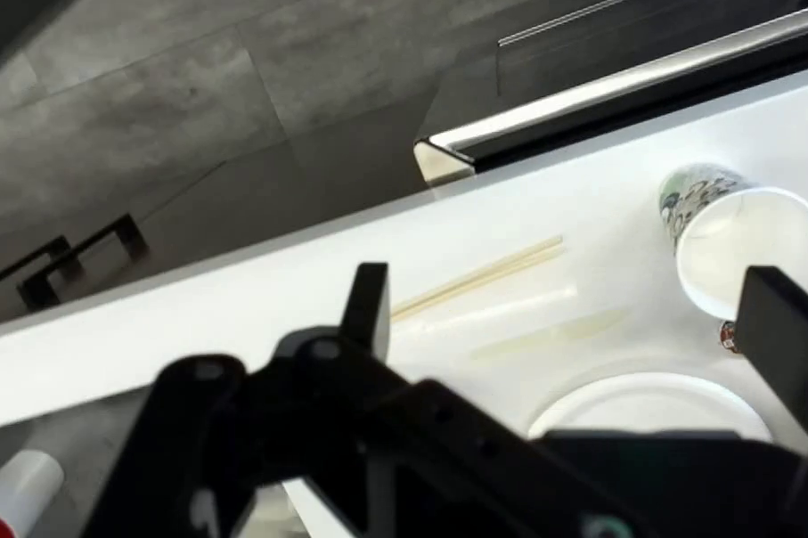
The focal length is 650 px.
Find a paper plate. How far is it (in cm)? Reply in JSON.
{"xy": [648, 384], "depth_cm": 53.4}
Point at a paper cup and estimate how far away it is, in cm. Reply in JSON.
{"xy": [701, 208], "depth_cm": 38.9}
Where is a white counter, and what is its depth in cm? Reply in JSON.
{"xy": [577, 204], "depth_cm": 50.8}
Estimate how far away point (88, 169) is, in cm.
143.7
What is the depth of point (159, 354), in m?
0.595
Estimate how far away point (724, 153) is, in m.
0.486
